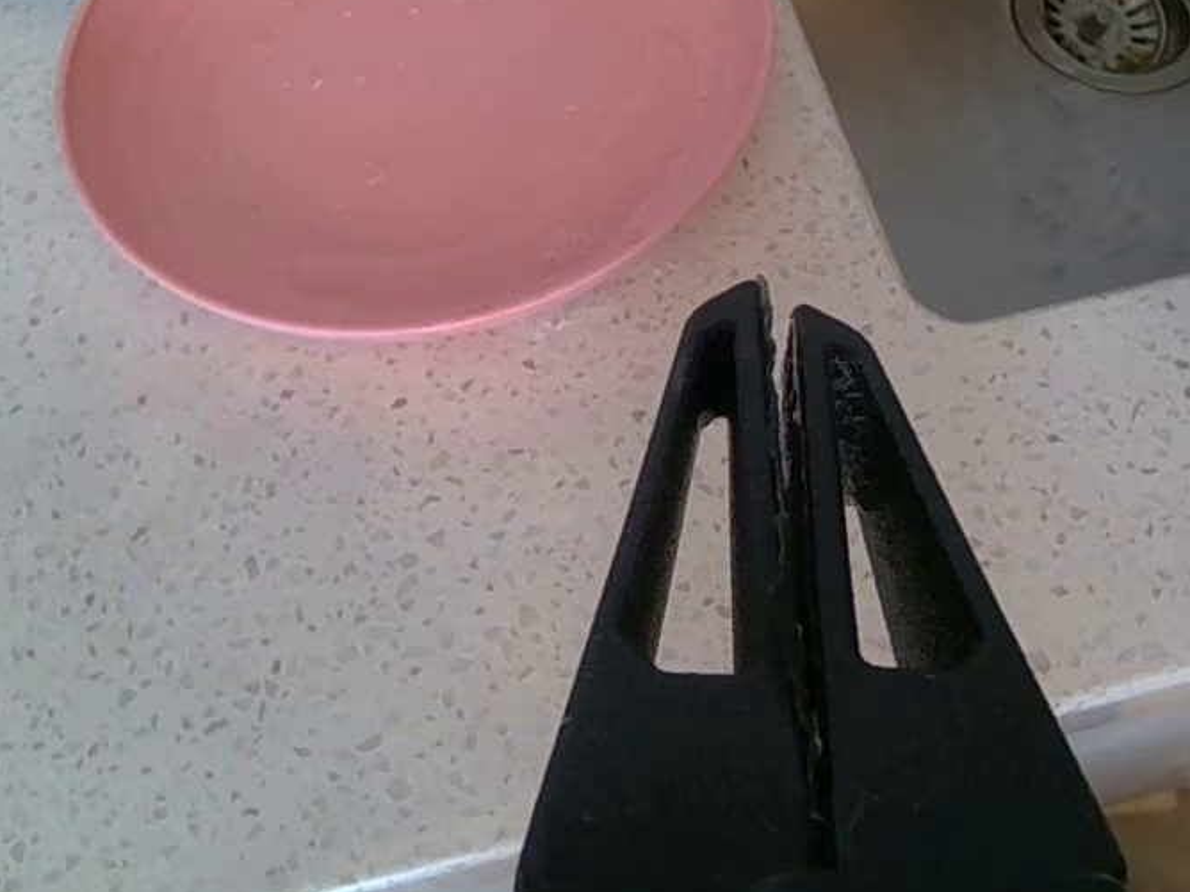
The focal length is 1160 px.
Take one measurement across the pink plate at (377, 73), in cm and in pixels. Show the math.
Real span: about 20.7 cm
Endpoints: (60, 119), (773, 17)
Apparent span = sqrt((773 - 60)^2 + (119 - 17)^2) = 720 px
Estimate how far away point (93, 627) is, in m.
0.280
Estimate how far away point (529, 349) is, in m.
0.313
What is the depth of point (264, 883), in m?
0.251
